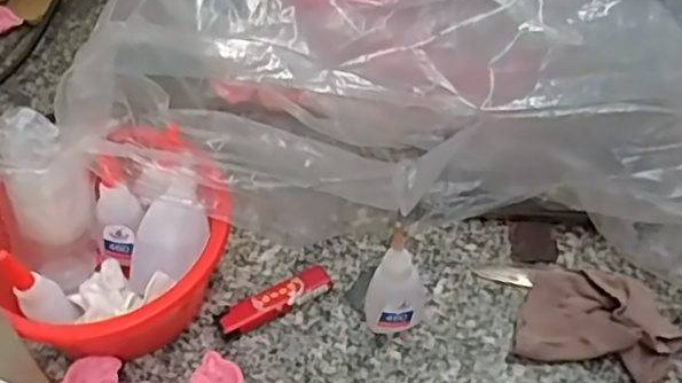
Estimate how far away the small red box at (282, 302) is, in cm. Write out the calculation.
Opposite edges: (219, 328), (329, 275)
Real size ≈ 7.6 cm
Size in the image = √((329 - 219)² + (328 - 275)²) = 122 px
Focal length ≈ 740 px
Depth = focal length · real size / size in the image = 740 · 7.6 / 122 = 46.1 cm
